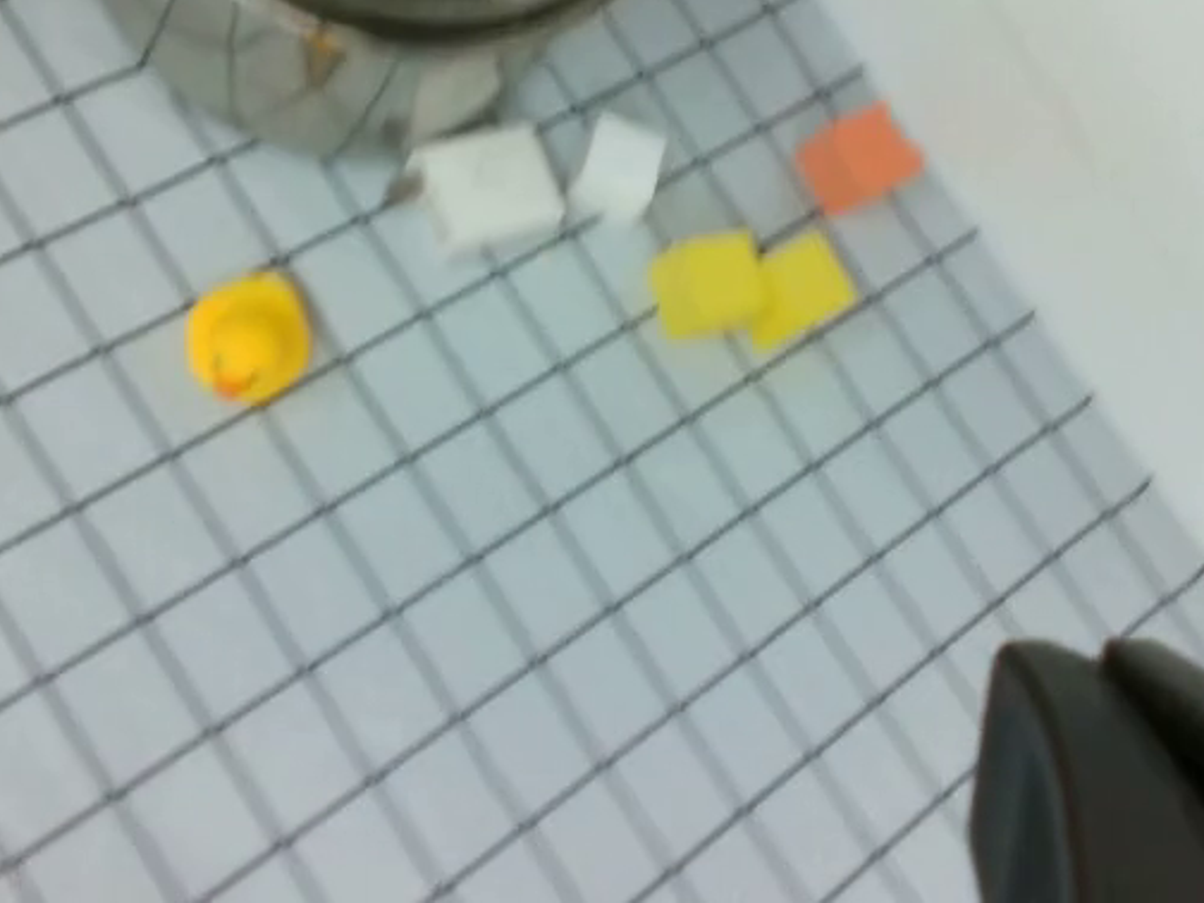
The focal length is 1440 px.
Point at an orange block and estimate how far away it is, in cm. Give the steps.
Pixel: (861, 156)
Edges: (812, 190), (900, 132)
Apparent span = √((900 - 812)² + (190 - 132)²) = 105 px
Physical span ≈ 4.8 cm
Distance = focal length × physical span / apparent span = 1440 × 4.8 / 105 = 65.8 cm
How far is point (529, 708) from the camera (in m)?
0.58
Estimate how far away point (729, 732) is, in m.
0.61
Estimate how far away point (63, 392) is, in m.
0.56
